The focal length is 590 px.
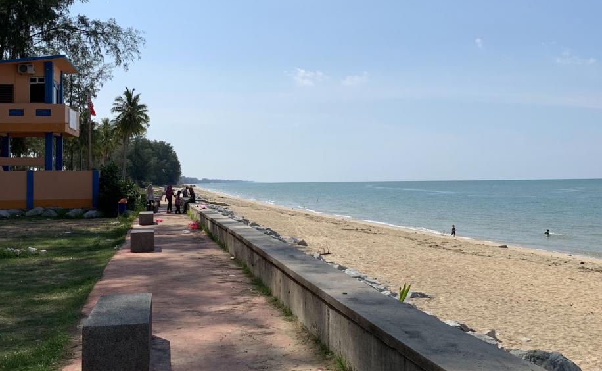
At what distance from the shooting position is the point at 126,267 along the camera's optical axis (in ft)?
36.1

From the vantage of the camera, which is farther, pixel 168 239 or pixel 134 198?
pixel 134 198

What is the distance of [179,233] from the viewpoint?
1769 cm

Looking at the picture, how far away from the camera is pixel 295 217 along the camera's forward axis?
45283mm

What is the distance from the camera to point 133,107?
7006cm

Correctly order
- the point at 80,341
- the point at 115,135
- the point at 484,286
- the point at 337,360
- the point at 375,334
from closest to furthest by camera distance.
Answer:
the point at 375,334 → the point at 337,360 → the point at 80,341 → the point at 484,286 → the point at 115,135

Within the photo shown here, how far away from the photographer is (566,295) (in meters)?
14.1

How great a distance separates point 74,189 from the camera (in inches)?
1115

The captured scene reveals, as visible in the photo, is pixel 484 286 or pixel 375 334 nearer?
pixel 375 334

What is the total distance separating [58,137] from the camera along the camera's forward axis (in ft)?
102

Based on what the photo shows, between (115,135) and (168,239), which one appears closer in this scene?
(168,239)

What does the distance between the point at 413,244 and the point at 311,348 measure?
69.3ft

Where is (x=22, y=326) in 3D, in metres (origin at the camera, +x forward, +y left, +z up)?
(6.87, 3.30, -1.67)

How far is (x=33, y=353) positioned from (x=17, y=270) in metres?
6.61

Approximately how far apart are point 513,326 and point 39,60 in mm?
26216

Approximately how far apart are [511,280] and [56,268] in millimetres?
11520

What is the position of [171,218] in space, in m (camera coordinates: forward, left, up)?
(24.61, 5.40, -1.37)

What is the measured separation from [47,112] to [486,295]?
23.0 meters

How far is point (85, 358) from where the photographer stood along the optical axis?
15.3 feet

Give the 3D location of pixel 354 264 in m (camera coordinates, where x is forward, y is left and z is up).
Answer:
(17.72, -1.60, -2.38)

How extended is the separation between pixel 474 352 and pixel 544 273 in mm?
15924

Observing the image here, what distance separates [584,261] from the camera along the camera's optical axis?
74.3ft

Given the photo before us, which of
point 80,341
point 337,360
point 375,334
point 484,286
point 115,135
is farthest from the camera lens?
point 115,135
